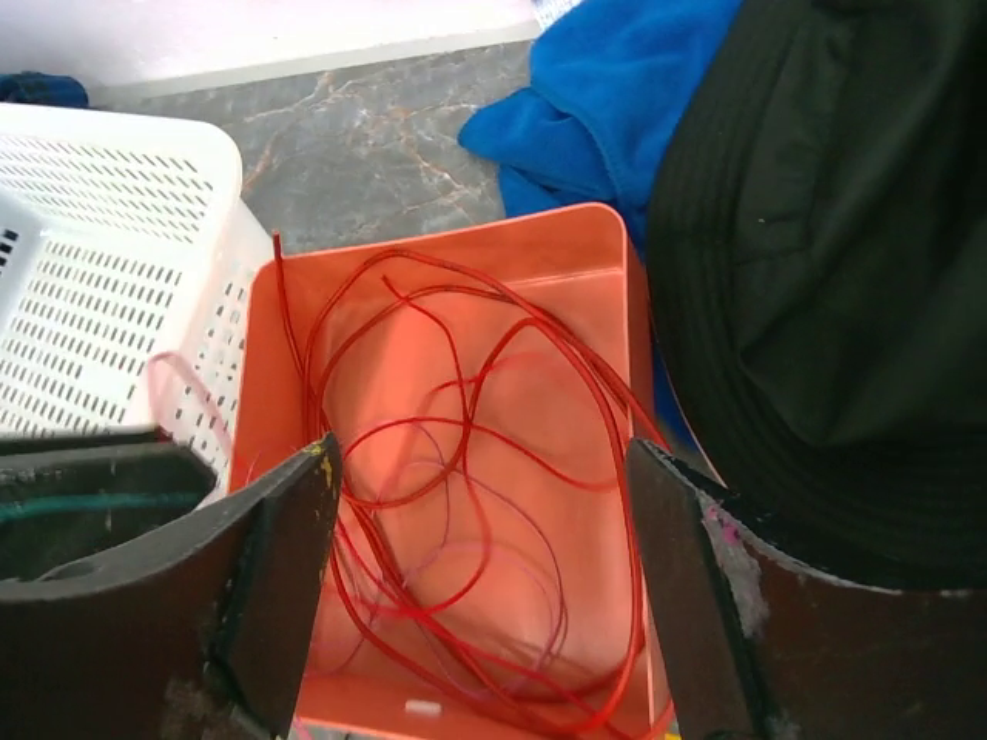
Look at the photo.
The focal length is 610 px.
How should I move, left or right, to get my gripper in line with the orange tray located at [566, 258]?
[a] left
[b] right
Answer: b
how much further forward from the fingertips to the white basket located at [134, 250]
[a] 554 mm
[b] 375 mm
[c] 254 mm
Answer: c
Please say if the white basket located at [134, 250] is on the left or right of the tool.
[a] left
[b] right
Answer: a
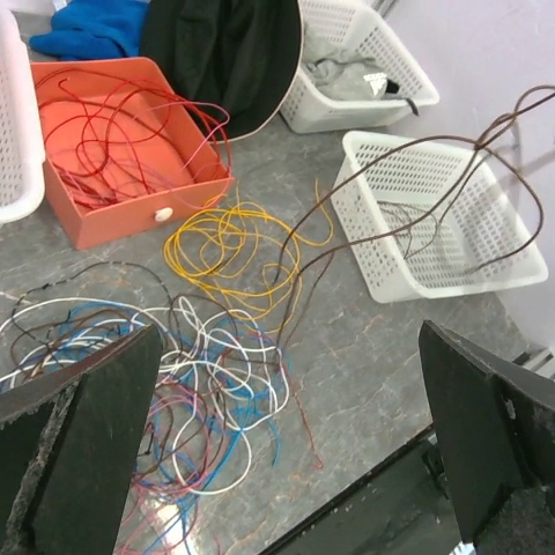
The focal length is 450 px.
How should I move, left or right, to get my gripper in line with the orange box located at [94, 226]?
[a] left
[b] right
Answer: a
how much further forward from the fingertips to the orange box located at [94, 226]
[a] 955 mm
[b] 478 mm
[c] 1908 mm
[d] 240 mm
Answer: d
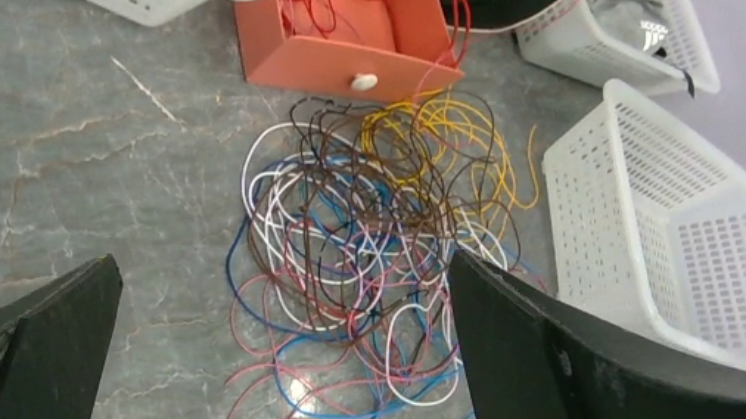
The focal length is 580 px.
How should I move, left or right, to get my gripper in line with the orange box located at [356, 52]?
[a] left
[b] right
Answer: b
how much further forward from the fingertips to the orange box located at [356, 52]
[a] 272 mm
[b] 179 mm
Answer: a
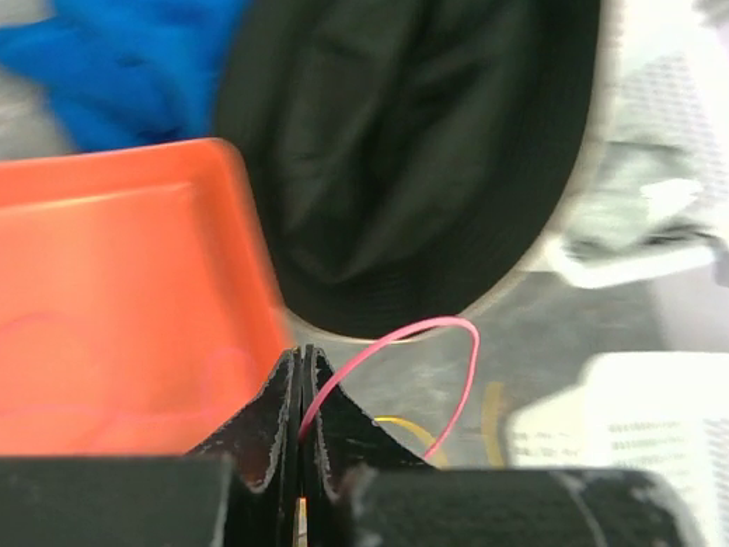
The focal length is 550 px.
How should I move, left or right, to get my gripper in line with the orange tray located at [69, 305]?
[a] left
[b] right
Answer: a
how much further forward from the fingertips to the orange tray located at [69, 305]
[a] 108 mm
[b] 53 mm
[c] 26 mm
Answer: a
